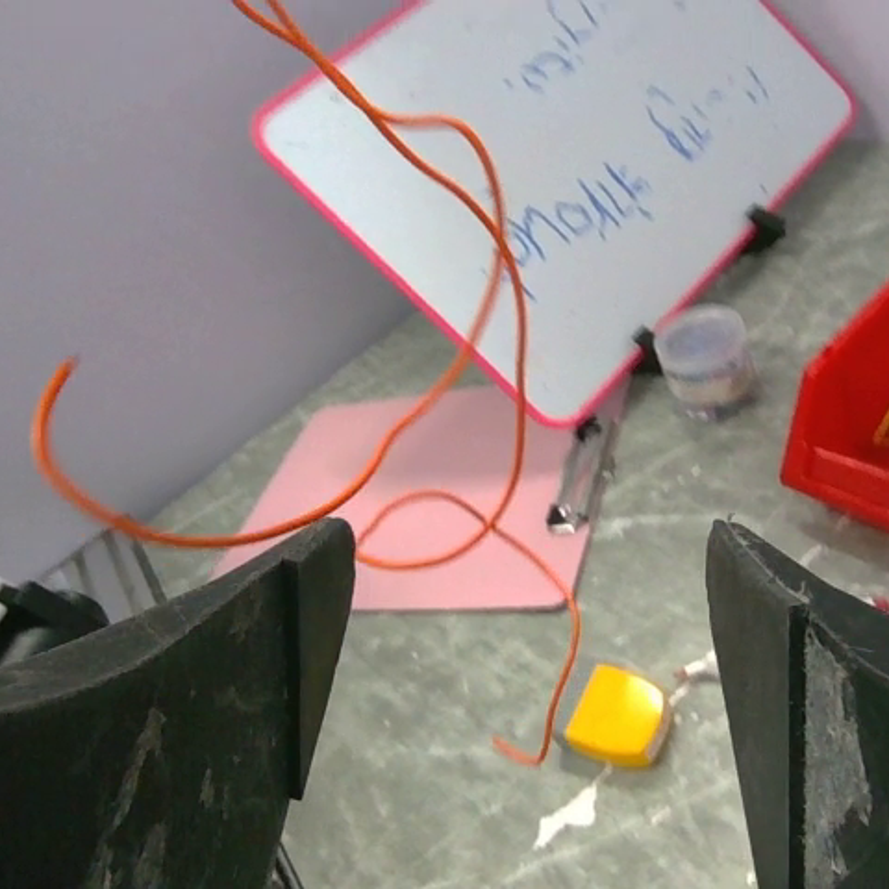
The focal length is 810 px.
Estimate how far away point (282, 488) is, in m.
0.677
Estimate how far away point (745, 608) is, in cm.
11.7
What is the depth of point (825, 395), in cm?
43.6
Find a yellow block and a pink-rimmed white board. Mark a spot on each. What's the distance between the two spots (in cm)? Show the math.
Yellow block: at (613, 715), depth ≈ 39.3 cm
Pink-rimmed white board: at (593, 169), depth ≈ 60.2 cm
Gap across the image ≈ 33.8 cm
Depth gap = 60.2 − 39.3 = 20.9 cm
Straight-line distance = √(gap across the image² + depth gap²) = √(33.8² + 20.9²) = 39.7 cm
